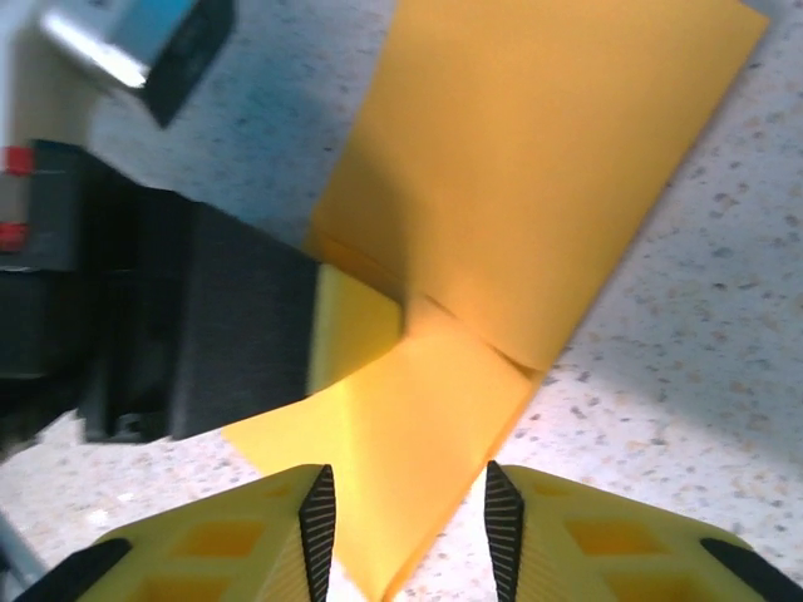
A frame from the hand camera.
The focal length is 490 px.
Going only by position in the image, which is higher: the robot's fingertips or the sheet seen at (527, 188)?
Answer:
the sheet seen at (527, 188)
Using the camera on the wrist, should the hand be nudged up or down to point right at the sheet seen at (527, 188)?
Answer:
up
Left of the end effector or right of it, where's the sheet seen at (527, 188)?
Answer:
right
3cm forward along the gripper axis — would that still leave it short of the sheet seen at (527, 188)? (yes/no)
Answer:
yes
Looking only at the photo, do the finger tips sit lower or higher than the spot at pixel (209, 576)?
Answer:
higher
